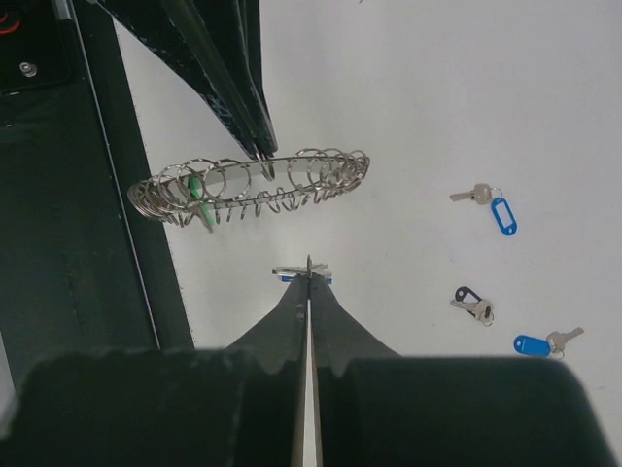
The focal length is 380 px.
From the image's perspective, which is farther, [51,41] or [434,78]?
[434,78]

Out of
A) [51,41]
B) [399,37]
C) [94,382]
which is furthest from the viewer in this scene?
[399,37]

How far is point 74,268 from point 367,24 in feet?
1.347

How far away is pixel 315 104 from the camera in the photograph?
41.9cm

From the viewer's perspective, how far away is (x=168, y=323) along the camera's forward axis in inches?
15.20

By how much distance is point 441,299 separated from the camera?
17.11 inches

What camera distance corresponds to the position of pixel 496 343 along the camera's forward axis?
44.4cm

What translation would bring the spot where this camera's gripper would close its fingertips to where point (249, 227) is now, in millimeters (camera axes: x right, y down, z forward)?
(-65, -30, 251)

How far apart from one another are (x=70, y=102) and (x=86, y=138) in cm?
3.9

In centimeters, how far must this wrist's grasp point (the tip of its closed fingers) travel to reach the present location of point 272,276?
25.8

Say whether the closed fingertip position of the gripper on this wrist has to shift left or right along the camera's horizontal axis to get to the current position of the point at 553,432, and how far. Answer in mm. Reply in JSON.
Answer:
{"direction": "right", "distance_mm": 20}

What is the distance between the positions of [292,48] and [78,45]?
0.218 metres

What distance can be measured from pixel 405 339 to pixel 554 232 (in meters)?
0.232

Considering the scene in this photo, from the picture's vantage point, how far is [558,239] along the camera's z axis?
0.464 metres

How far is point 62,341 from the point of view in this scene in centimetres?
36.4

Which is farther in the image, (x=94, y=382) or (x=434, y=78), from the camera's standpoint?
(x=434, y=78)

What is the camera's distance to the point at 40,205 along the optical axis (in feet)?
1.200

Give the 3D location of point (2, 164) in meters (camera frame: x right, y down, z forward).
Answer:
(-0.299, -0.071, 0.362)

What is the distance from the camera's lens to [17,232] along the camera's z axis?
0.361 metres

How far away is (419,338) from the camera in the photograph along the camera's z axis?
428 mm

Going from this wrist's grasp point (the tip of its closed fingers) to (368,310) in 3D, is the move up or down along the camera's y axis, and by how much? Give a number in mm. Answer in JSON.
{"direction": "down", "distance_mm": 62}

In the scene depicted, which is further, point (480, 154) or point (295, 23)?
point (480, 154)

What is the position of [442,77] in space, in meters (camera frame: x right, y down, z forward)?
(0.155, -0.191, 0.447)

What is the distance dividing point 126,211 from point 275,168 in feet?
0.872

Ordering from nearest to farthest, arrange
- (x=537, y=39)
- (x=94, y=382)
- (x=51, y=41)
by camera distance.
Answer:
(x=94, y=382) → (x=51, y=41) → (x=537, y=39)

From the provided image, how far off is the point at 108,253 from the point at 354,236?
0.254 meters

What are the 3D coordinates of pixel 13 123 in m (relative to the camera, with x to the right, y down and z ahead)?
(-0.291, -0.112, 0.365)
